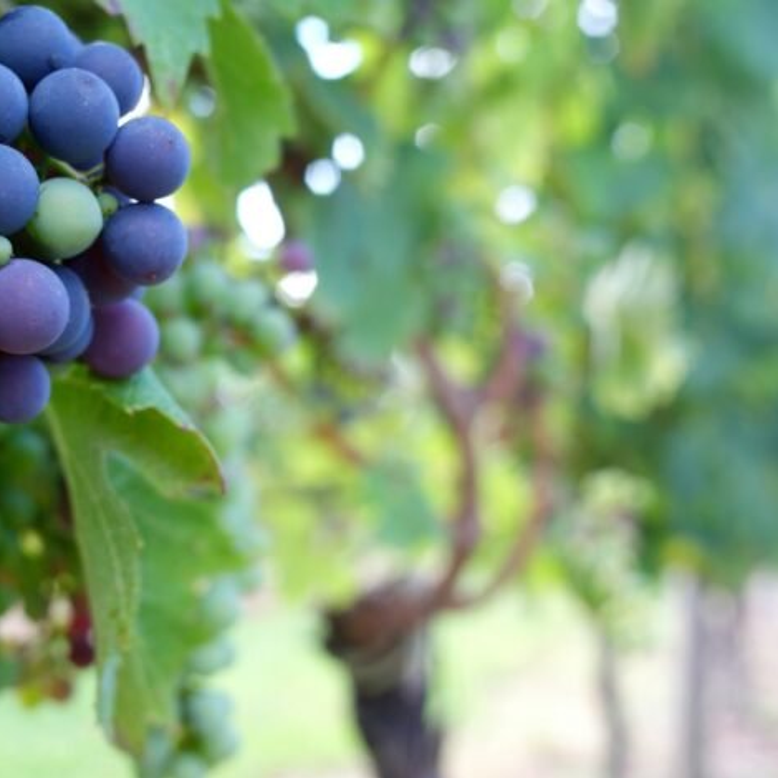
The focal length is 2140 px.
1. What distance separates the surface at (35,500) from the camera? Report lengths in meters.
Close to 0.431 m.
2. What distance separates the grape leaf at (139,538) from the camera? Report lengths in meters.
Close to 0.358 m.
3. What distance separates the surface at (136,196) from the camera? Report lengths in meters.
Close to 0.304 m.
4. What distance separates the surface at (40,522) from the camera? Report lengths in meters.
Close to 0.439 m.
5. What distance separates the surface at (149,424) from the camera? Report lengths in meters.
Close to 0.335 m.
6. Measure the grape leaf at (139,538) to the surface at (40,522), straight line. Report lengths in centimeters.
Estimated: 8.4 cm.
